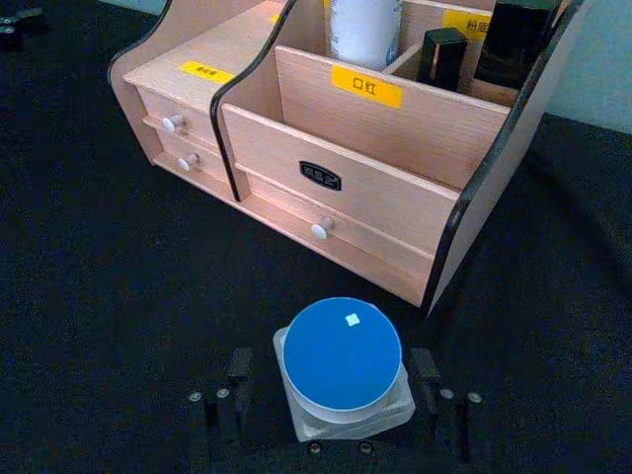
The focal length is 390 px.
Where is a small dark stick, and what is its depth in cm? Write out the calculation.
Position in the image: (441, 53)
Opposite edges: (421, 53), (461, 61)
Size in the image = √((461 − 421)² + (61 − 53)²) = 41 px
Real size ≈ 2.4 cm
Distance from the camera = focal length × real size / size in the image = 390 × 2.4 / 41 = 22.8 cm
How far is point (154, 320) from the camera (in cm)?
25.4
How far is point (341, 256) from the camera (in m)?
0.269
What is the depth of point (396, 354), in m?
0.162
